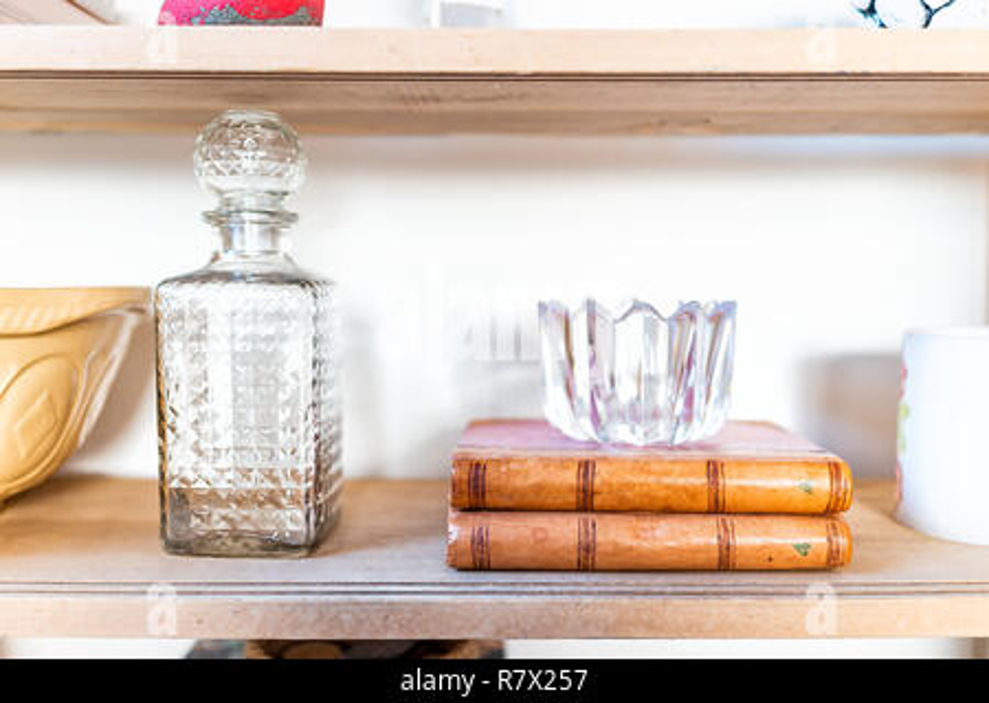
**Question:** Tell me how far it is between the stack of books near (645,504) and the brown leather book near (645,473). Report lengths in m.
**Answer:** Approximately 0.016 m.

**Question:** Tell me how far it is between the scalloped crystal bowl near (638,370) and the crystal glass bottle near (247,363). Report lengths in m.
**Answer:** Approximately 0.214 m.

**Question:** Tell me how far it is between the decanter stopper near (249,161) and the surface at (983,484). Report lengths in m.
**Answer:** Approximately 0.436 m.

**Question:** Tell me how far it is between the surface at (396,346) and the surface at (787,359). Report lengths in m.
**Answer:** Approximately 0.267 m.

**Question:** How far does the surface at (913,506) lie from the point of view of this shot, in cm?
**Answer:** Approximately 58.3 cm.

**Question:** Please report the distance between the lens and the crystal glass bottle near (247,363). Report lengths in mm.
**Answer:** Approximately 561 mm.

